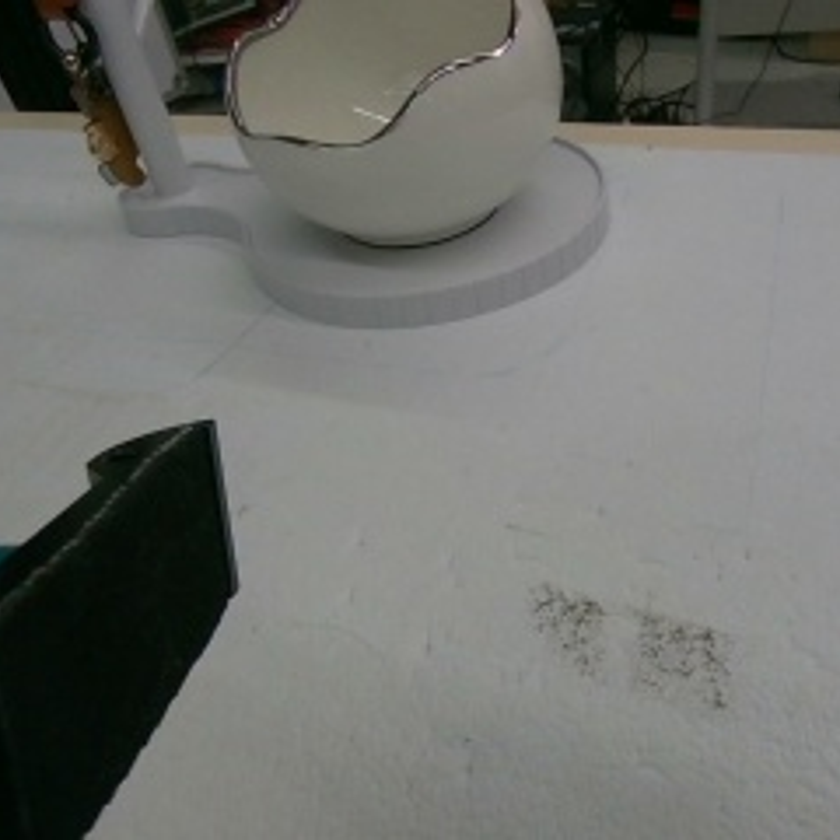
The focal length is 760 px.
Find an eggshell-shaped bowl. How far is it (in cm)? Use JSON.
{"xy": [376, 145], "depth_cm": 26.2}
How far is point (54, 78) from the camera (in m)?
1.291
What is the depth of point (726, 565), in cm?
20.3
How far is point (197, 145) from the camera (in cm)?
48.1
